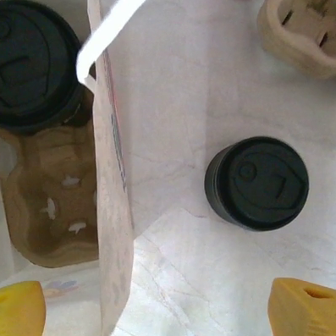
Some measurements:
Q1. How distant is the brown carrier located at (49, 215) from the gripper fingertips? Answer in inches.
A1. 10.2 in

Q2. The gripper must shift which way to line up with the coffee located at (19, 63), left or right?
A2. left

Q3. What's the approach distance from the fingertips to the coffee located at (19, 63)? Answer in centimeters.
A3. 15.5 cm

